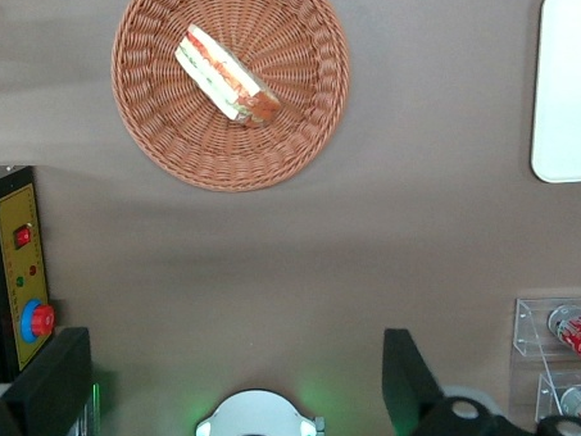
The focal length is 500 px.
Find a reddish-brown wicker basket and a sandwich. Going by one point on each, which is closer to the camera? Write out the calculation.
Reddish-brown wicker basket: at (159, 132), depth ~ 65.1 cm
Sandwich: at (228, 77), depth ~ 55.8 cm
Comparison: 55.8 < 65.1
Closer to the camera: sandwich
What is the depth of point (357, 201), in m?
0.703
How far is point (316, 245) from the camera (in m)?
0.718
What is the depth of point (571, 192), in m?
0.701
